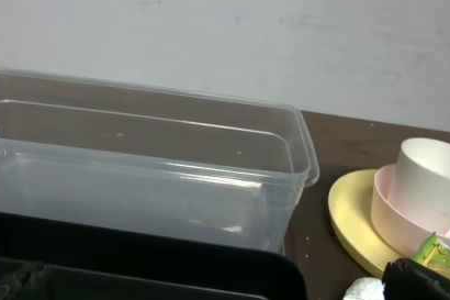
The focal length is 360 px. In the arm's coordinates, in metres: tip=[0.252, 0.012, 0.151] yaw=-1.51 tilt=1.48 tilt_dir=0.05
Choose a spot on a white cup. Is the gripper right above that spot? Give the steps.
White cup: at (443, 180)
Going straight down, the gripper lands: below the image
Offset right in the image ≈ 0.200 m
Offset up in the image ≈ 0.179 m
Image right, in the arm's axes = (cos(yaw), sin(yaw)) = (cos(-1.51), sin(-1.51)) = (0.061, -0.998)
Image up, in the arm's axes = (-sin(yaw), cos(yaw)) = (0.998, 0.061)
Move = offset right × image right + offset up × image up = 0.200 × (0.061, -0.998) + 0.179 × (0.998, 0.061) = (0.191, -0.189) m
Goal = tip + move = (0.252, 0.012) + (0.191, -0.189) = (0.443, -0.177) m
Distance to move = √(0.191² + (-0.189)²) = 0.269 m
Lined up (within 0.02 m)? 0.269 ≥ 0.02, so no
